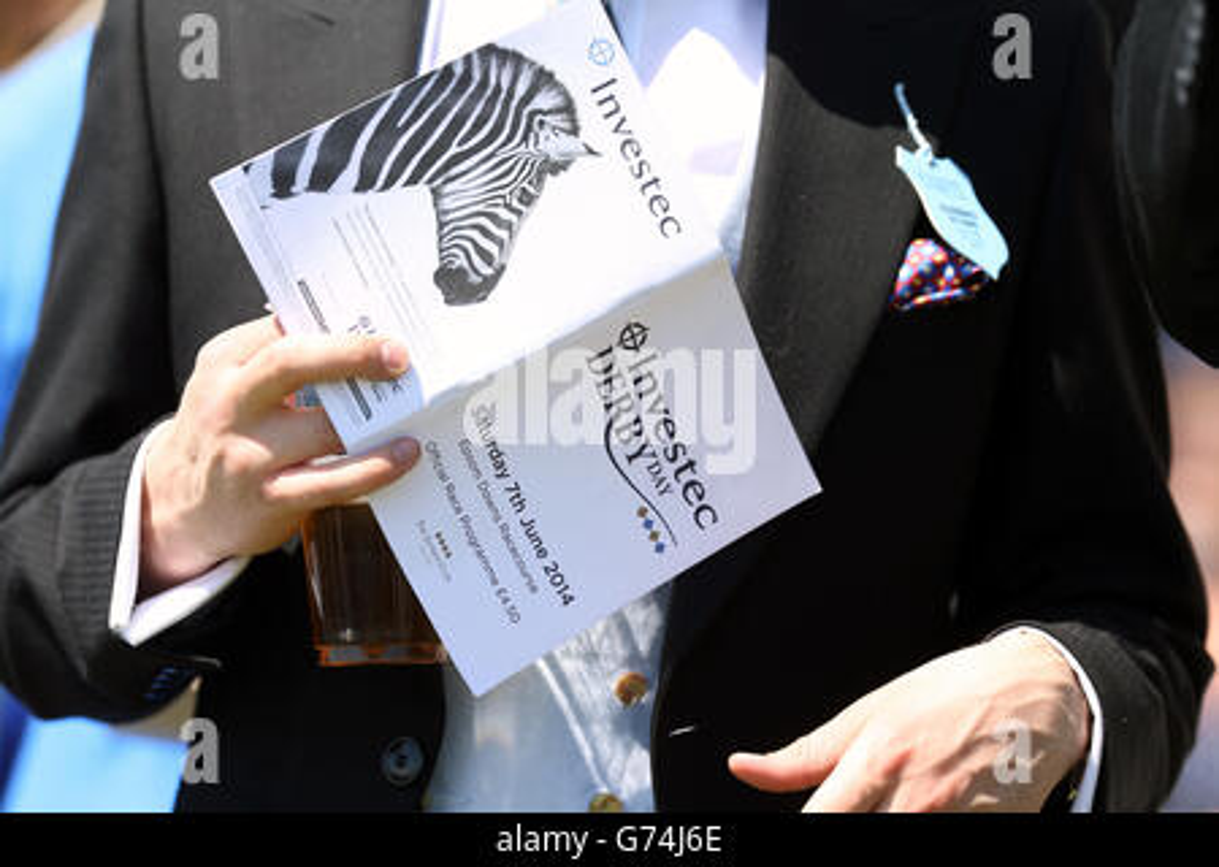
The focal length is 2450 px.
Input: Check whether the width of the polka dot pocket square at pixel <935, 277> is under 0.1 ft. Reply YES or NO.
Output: NO
